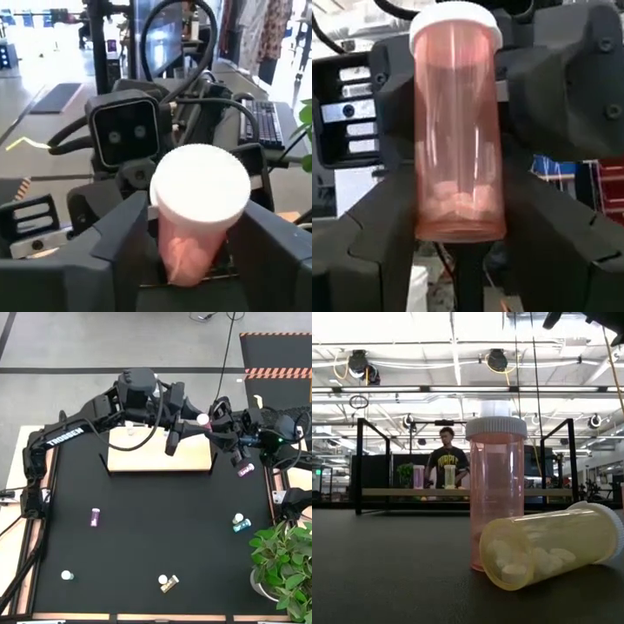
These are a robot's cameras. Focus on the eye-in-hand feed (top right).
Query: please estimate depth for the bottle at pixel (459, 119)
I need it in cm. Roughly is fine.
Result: 10 centimetres
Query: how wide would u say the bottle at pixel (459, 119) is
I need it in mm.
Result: 22 millimetres
